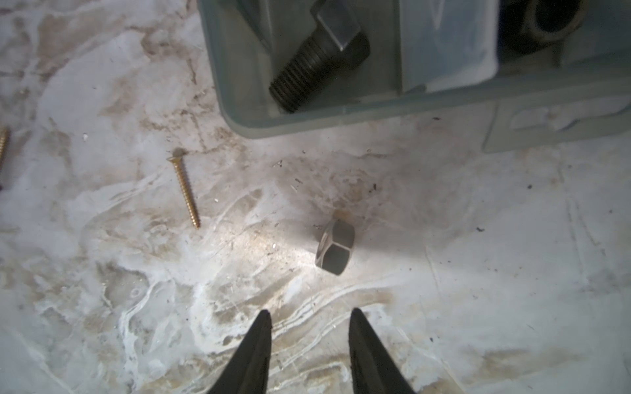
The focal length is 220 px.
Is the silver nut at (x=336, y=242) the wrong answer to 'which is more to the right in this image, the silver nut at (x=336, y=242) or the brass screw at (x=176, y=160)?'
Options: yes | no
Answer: no
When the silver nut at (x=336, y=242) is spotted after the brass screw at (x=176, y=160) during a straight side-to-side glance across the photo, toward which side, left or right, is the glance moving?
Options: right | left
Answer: right
